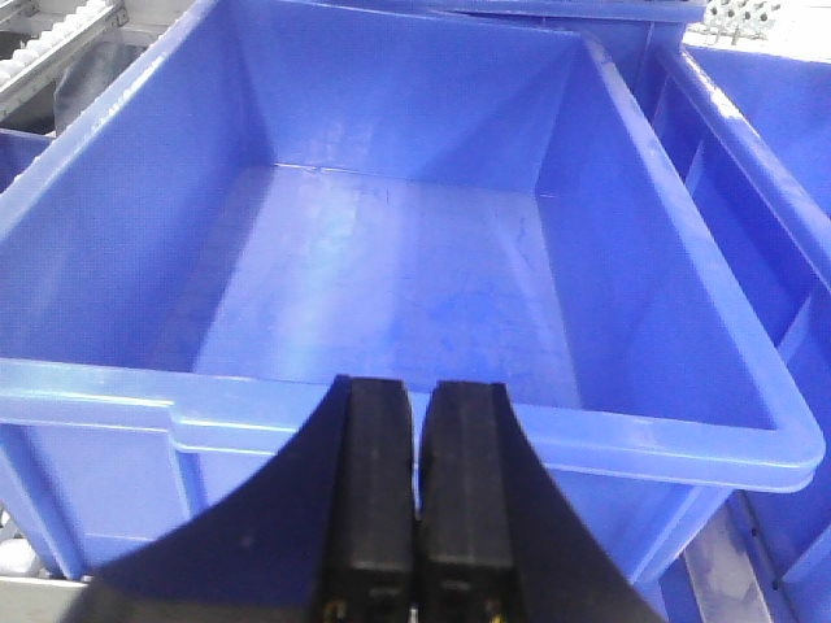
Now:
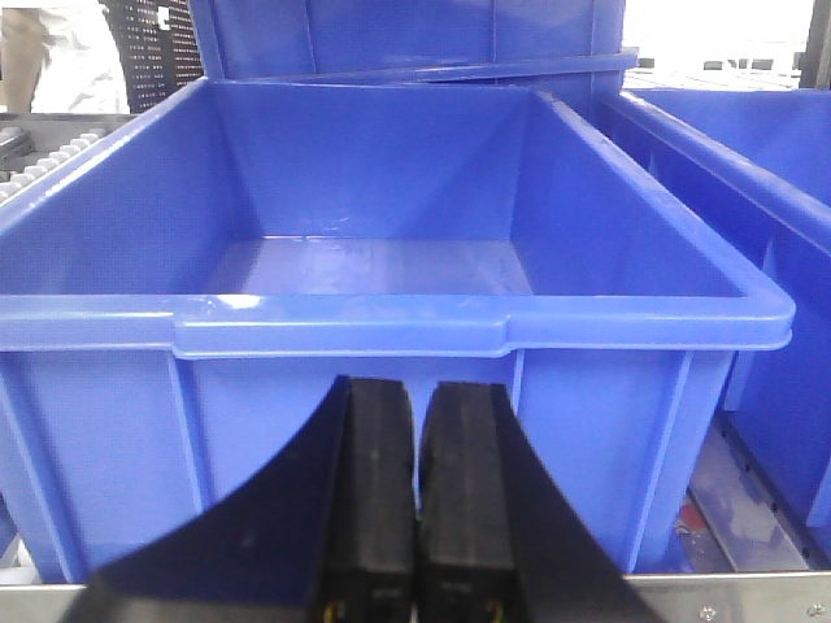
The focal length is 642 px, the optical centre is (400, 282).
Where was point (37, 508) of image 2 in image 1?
[38, 521]
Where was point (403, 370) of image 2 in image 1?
hidden
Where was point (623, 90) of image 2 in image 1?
[683, 48]
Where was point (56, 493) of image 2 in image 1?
[56, 512]
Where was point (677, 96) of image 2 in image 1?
[740, 61]
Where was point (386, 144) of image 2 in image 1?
[414, 82]
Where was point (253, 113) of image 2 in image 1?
[273, 33]
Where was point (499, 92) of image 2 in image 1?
[545, 36]
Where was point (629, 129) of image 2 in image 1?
[681, 103]
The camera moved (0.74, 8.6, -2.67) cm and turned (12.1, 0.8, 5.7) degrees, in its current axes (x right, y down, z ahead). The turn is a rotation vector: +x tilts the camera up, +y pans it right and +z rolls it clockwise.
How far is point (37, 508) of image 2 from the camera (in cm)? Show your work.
Same point in image 1: (38, 521)
Lens distortion: small
Corrected for the turn = (38, 521) rotated by (-12.1, -0.8, -5.7) degrees = (18, 736)
Shift in y = 736 - 508 = 228 px
Pixels from centre = 736 - 282 = 454 px
Depth = (focal length × move down - pixels from centre × move ahead) / shift = (642 × 8.6 - 454 × (-2.67)) / 228 = (5521.2 - (-1212.18)) / 228 = 6733.38 / 228 = 29.5 cm
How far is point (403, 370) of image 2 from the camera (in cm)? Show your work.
Same point in image 1: hidden, so can't triangulate
Depth by eye ≈ 25.7 cm
